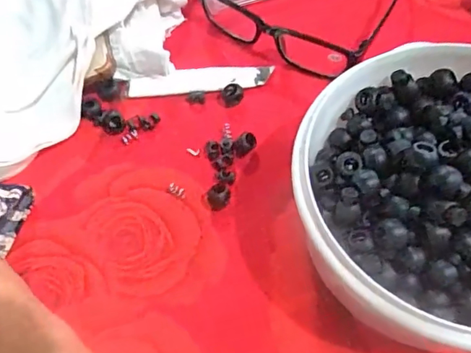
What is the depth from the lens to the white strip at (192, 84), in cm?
36.4
